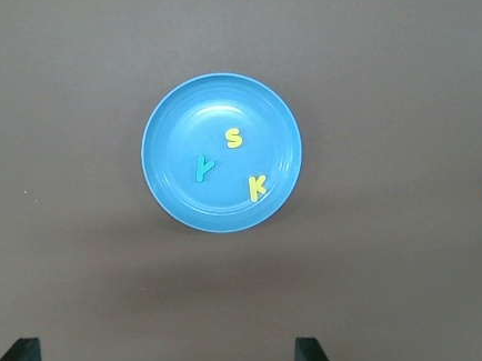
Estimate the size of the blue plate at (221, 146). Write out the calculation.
Real span: about 19.7 cm
Edges: (141, 152), (301, 152)
Span in pixels = 301 - 141 = 160 px
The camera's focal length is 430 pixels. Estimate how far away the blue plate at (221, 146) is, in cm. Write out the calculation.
Distance from the camera = focal length * real span / span in pixels = 430 * 19.7 / 160 = 52.9 cm
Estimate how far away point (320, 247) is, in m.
0.576
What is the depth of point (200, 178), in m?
0.552
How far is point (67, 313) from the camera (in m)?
0.592
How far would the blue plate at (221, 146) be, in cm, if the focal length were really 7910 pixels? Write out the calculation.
Distance from the camera = focal length * real span / span in pixels = 7910 * 19.7 / 160 = 973.9 cm
